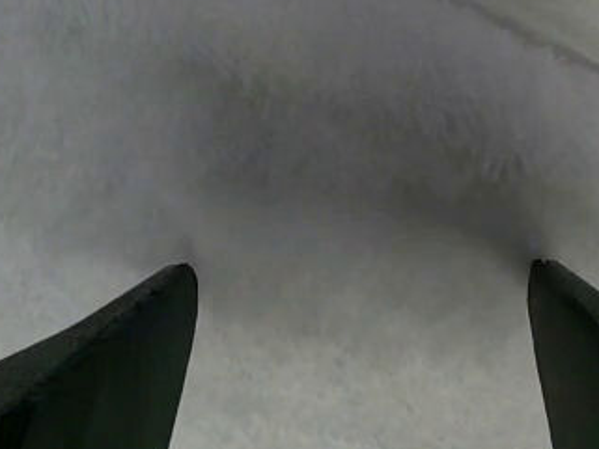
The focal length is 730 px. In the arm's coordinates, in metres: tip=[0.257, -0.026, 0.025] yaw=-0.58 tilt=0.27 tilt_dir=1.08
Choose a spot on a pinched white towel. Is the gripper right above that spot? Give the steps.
Pinched white towel: pixel (83, 75)
Going straight down, the gripper lands at: (366, 251)
Gap right in the picture: about -0.053 m
Gap up in the picture: about 0.039 m
Picture right, in the arm's axes = (cos(yaw), sin(yaw)) = (cos(-0.58), sin(-0.58)) = (0.836, -0.548)
Picture up, in the arm's axes = (-sin(yaw), cos(yaw)) = (0.548, 0.836)
Move = gap right * picture right + gap up * picture up = -0.053 * (0.836, -0.548) + 0.039 * (0.548, 0.836) = (-0.023, 0.062) m
Goal = tip + move = (0.257, -0.026) + (-0.023, 0.062) = (0.234, 0.036) m
Length of the move = sqrt((-0.023)^2 + 0.062^2) = 0.066 m
Lined up (within 0.02 m)? 0.066 >= 0.02, so no
